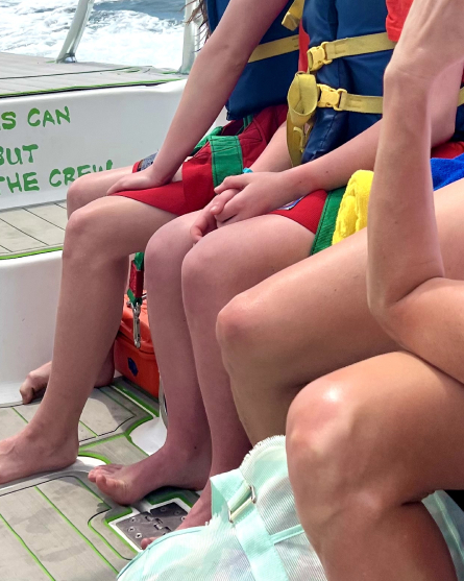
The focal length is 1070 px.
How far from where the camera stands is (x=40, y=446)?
2.07 m

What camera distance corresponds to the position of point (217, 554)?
1.28 metres

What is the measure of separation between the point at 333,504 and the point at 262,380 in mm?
342

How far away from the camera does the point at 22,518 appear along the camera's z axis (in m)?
1.95

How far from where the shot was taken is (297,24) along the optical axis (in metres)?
2.06

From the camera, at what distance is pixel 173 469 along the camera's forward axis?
1929mm

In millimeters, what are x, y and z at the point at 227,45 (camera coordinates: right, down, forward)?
(-9, -489, 2106)

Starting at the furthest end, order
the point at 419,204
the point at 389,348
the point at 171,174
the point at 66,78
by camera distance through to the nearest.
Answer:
the point at 66,78
the point at 171,174
the point at 389,348
the point at 419,204

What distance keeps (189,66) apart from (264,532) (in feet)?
9.92

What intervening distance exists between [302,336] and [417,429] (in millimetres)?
322

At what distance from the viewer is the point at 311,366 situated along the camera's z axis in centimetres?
136

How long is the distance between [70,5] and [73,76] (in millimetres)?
7123

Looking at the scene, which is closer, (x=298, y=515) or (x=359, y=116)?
(x=298, y=515)

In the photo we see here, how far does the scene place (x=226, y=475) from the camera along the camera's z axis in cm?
133

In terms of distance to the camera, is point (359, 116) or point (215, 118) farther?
point (215, 118)

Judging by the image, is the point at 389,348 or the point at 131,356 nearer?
the point at 389,348

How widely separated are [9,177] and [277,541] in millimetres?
2316

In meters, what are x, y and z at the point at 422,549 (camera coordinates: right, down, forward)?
(0.19, 0.26, 1.10)

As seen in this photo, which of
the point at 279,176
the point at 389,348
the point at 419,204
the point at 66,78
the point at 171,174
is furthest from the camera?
the point at 66,78

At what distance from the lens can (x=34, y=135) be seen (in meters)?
3.42

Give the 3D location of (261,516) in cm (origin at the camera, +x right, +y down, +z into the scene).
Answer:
(4, 26, 127)

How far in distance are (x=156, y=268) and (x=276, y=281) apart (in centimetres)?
51

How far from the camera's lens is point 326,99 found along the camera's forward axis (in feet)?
5.92
